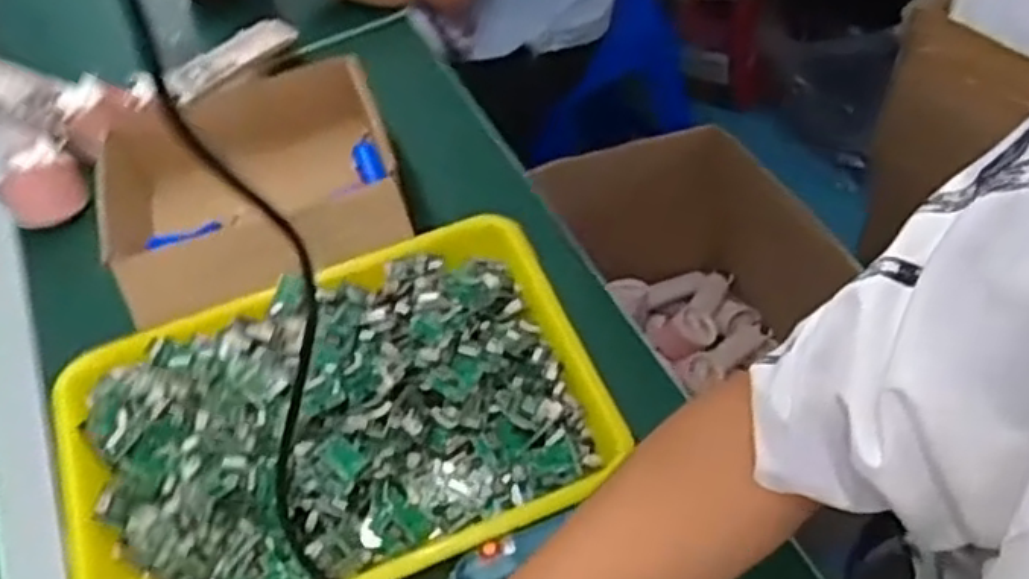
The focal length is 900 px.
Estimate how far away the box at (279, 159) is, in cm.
71.8
